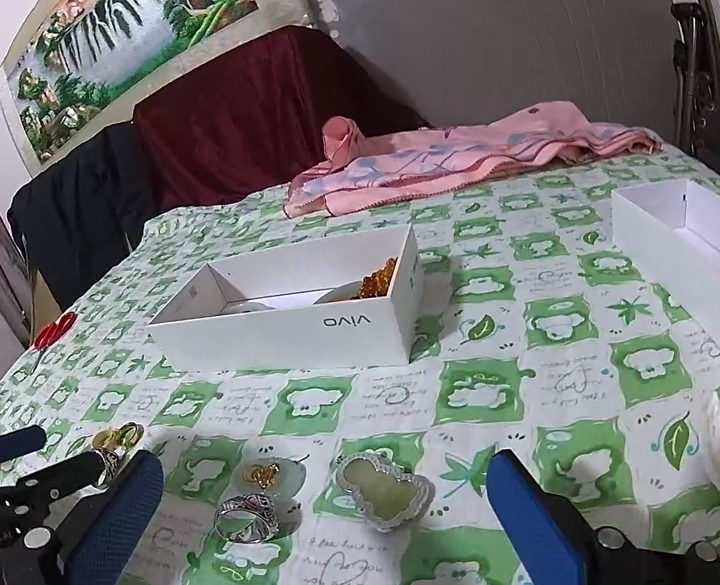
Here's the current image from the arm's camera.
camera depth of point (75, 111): 898 mm
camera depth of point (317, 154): 651 mm
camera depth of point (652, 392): 147 mm
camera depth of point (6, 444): 170 mm
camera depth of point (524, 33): 622 mm
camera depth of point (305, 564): 129 mm
